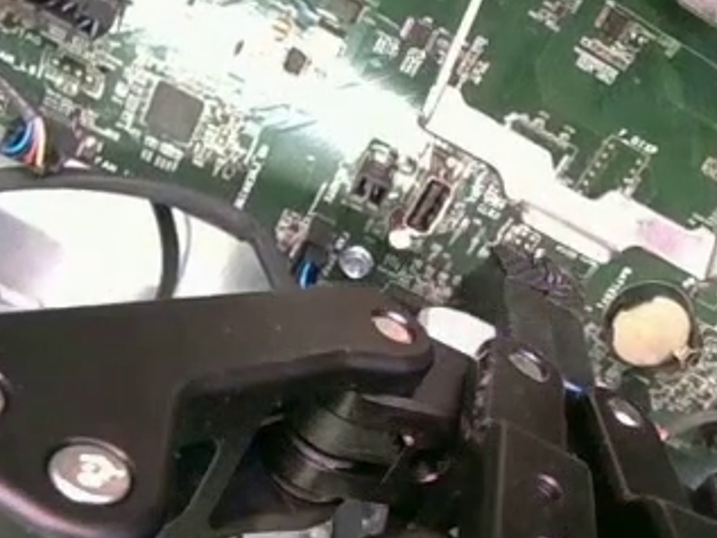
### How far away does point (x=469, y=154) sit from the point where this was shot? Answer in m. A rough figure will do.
0.20

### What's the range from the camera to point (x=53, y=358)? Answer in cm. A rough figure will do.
8

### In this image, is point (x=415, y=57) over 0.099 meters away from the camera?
Yes.

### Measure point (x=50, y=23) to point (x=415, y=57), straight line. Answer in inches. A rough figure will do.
3

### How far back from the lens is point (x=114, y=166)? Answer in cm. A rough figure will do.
22

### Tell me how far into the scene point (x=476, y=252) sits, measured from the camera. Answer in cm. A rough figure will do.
22

